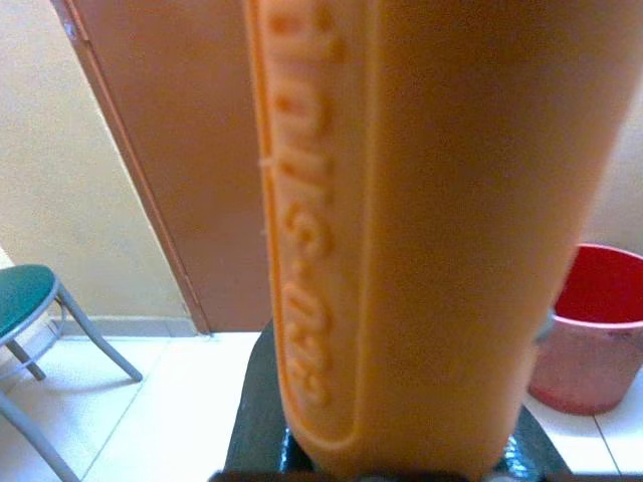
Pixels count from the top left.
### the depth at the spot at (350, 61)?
4.7 cm from the camera.

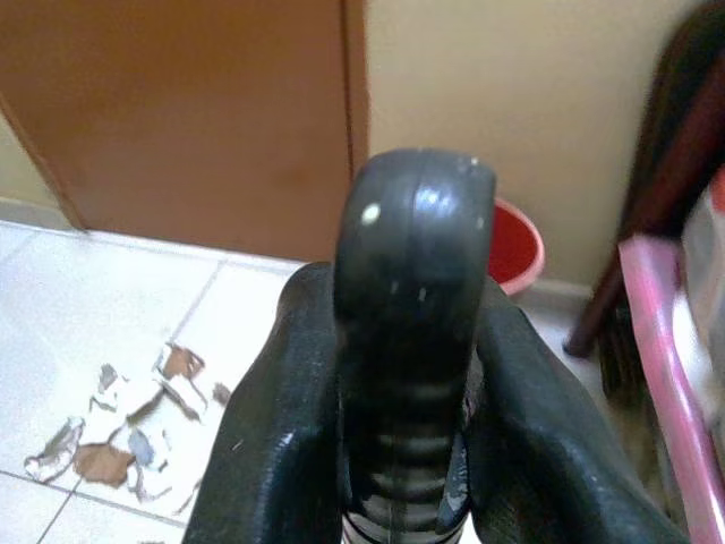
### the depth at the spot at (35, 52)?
89.4 cm from the camera.

